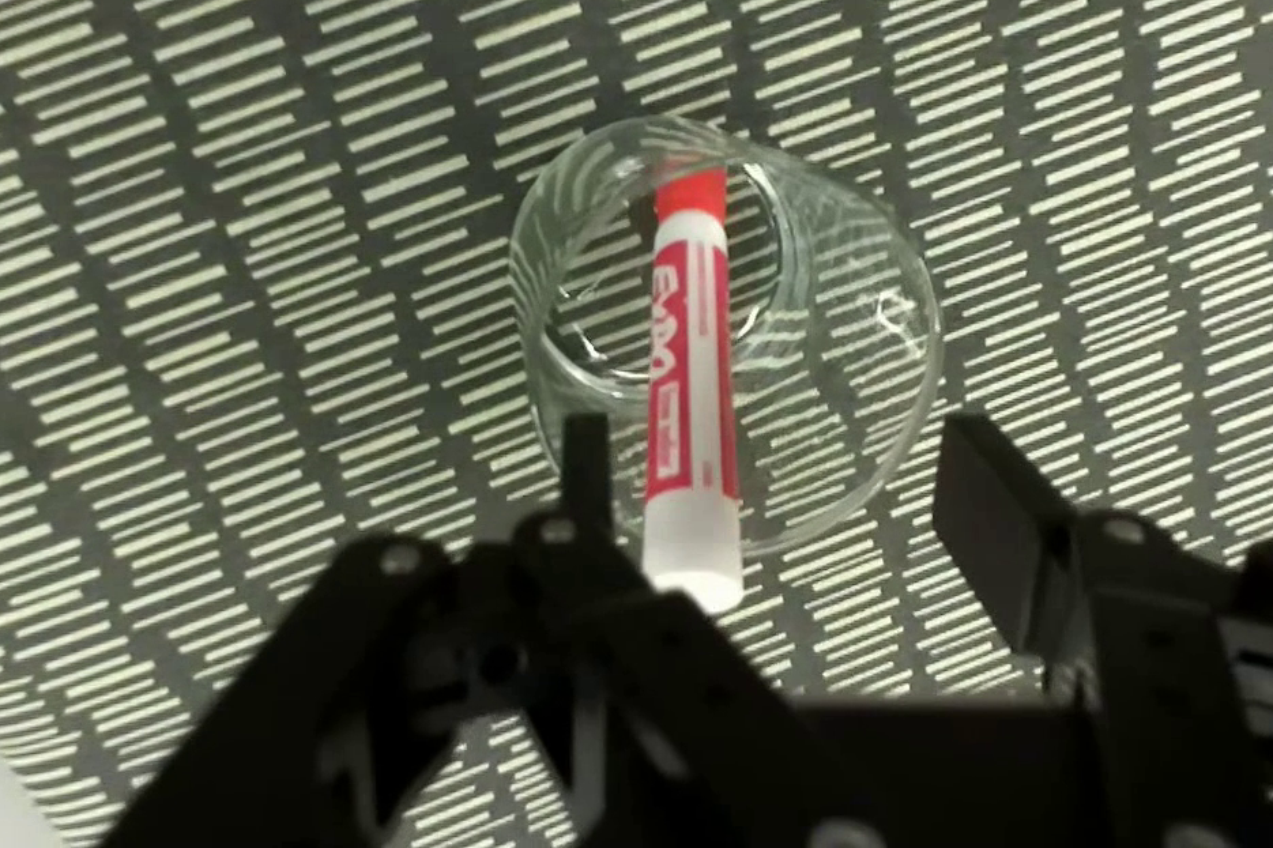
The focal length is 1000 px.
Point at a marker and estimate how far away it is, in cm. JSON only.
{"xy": [692, 370], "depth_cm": 20.4}
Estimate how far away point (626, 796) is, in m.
0.09
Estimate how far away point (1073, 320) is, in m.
0.30
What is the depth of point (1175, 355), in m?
0.30
